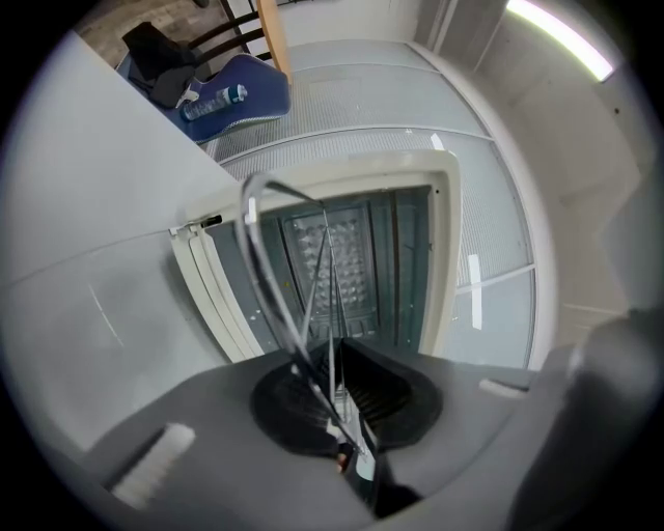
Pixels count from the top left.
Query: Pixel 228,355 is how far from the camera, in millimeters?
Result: In this image, the depth of pixel 228,355 is roughly 127 mm.
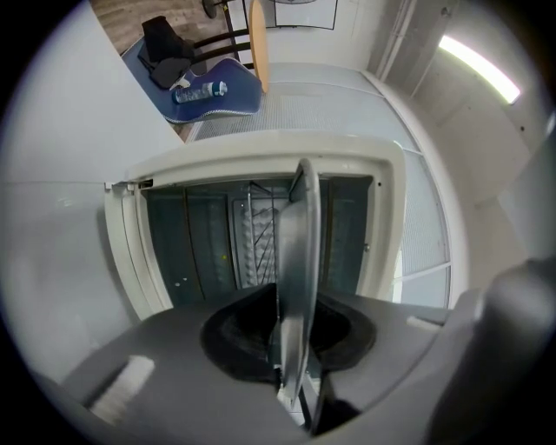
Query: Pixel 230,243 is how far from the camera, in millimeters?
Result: In this image, the depth of pixel 230,243 is roughly 315 mm.
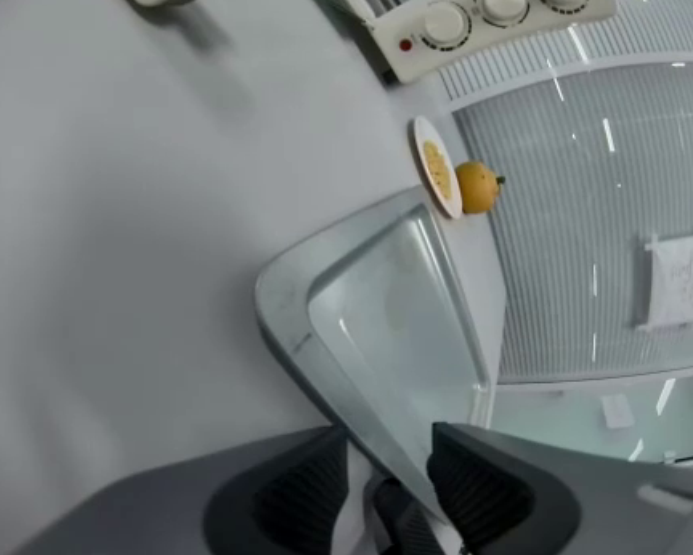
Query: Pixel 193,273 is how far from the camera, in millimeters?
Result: In this image, the depth of pixel 193,273 is roughly 84 mm.
